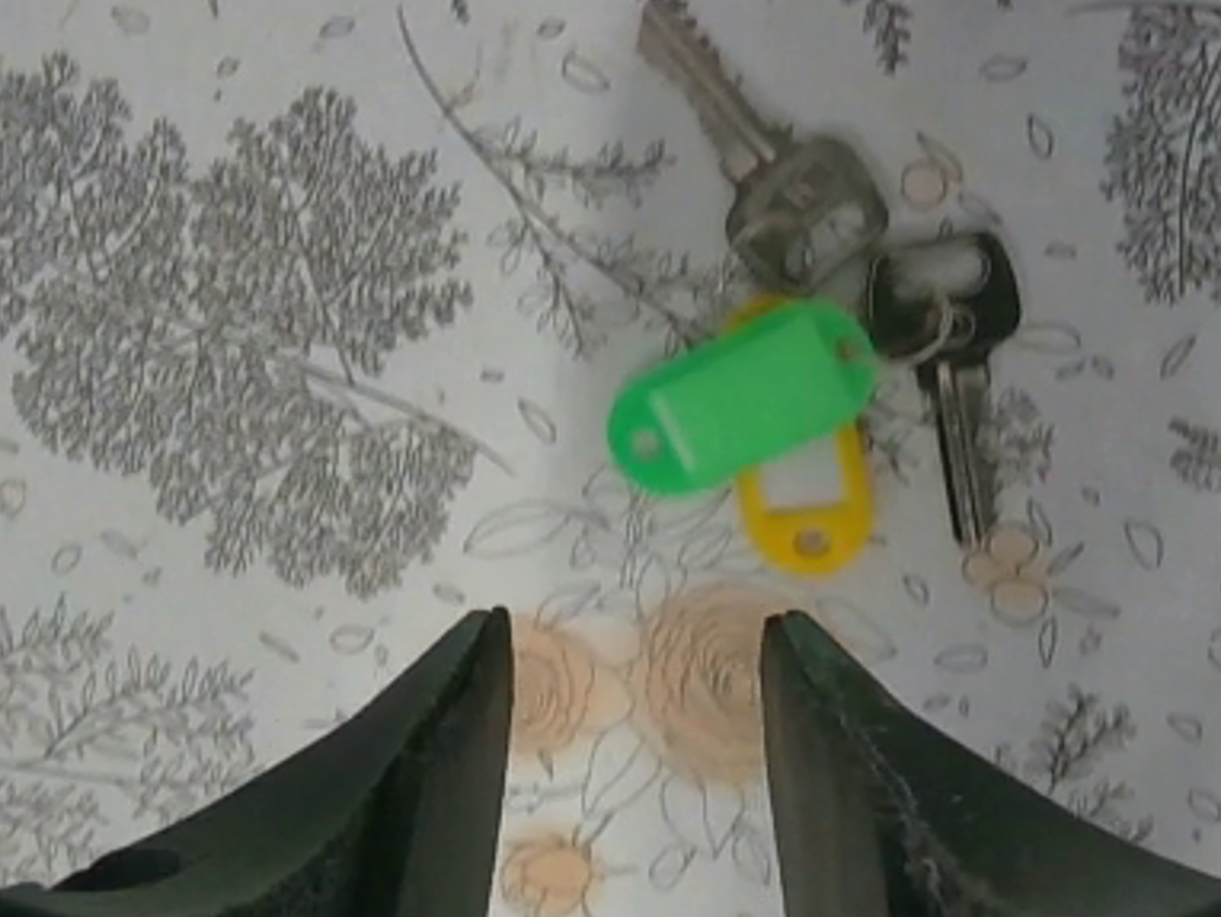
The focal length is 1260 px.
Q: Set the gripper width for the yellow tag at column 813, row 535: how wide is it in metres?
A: Approximately 0.022 m
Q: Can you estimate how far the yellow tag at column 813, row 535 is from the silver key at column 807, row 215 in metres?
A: Approximately 0.054 m
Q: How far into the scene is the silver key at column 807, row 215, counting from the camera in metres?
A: Approximately 0.206 m
